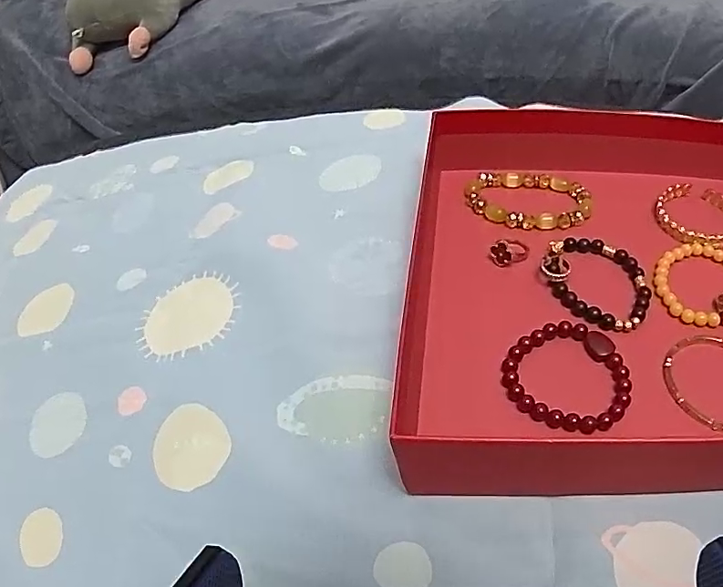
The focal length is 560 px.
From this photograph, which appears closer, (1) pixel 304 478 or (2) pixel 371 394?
(1) pixel 304 478

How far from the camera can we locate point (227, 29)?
0.889m

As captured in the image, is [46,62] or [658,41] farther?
[46,62]

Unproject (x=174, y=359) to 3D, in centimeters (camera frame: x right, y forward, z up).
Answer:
(-10.8, 30.9, -3.4)

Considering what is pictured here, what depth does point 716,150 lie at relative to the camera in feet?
1.059

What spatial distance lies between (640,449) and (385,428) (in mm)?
117

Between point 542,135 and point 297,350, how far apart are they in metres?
0.209

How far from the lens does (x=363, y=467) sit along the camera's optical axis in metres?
0.242

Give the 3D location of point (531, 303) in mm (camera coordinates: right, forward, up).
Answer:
(90, 288, -4)

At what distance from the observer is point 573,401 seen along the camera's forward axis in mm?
242

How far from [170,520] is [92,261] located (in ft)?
0.775

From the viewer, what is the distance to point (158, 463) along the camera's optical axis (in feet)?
0.866

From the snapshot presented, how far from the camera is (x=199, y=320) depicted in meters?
0.327

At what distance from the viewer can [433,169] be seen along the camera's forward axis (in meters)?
0.348

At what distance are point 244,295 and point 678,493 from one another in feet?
0.843

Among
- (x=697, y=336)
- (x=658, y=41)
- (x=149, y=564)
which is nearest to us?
(x=149, y=564)

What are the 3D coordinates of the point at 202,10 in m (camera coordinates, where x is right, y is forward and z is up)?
(-0.323, 0.960, 0.549)

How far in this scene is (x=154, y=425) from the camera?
28.1cm

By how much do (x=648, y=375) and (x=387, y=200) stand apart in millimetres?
202

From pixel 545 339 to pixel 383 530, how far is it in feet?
0.409

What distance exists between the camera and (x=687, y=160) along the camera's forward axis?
1.096ft

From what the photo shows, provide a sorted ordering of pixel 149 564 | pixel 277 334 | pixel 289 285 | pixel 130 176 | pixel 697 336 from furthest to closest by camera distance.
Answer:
pixel 130 176 > pixel 289 285 > pixel 277 334 > pixel 697 336 > pixel 149 564

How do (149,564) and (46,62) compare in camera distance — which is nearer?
(149,564)
